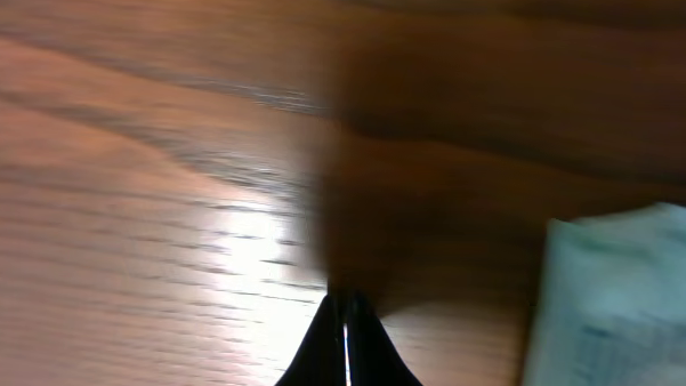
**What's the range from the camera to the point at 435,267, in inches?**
3.6 inches.

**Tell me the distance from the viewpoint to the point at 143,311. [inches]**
4.1 inches.

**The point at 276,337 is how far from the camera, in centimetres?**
10.2 centimetres.

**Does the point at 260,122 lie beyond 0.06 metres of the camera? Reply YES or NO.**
YES.

